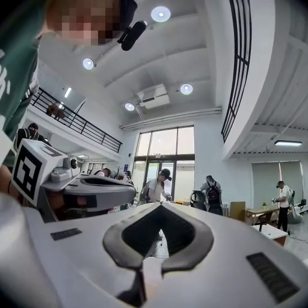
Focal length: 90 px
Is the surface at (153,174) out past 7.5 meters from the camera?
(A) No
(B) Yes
(A) No
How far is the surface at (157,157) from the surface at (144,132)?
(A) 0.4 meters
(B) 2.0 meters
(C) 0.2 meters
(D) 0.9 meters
(B) 2.0 meters
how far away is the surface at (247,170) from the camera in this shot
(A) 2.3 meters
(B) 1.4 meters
(A) 2.3 meters
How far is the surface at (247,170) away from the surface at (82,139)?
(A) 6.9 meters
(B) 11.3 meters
(A) 6.9 meters
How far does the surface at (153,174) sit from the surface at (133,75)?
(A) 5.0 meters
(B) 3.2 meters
(A) 5.0 meters
